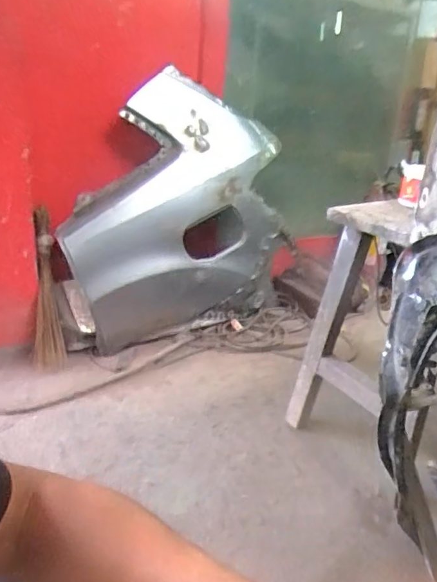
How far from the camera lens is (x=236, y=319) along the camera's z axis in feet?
5.831

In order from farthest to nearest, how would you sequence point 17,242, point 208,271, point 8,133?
point 208,271 > point 17,242 > point 8,133

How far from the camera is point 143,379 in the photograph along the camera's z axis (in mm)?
1435

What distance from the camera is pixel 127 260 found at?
1668 millimetres

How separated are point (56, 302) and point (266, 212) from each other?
767 mm

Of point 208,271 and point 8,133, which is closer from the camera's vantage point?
point 8,133

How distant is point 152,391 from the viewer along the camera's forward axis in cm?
139.6

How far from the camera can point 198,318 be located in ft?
5.765

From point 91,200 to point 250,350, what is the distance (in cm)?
71.7

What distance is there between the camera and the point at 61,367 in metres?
1.576

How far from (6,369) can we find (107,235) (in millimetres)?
531

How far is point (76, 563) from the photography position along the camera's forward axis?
0.308 meters

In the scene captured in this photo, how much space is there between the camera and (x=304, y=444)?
4.133 feet

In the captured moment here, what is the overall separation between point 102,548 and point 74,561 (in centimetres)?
2.5

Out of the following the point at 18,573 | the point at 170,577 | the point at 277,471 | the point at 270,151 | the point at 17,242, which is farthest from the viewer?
the point at 270,151

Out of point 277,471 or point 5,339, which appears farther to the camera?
point 5,339

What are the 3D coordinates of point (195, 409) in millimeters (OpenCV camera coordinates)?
(-64, 332, 1368)

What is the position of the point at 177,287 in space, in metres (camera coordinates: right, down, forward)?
(-0.137, -0.011, 1.698)

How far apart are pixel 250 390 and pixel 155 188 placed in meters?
0.732

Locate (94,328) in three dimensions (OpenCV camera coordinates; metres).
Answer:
(-0.384, 0.117, 1.557)

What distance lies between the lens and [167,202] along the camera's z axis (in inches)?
64.89

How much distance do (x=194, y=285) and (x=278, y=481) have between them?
76.0 cm

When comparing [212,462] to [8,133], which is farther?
[8,133]
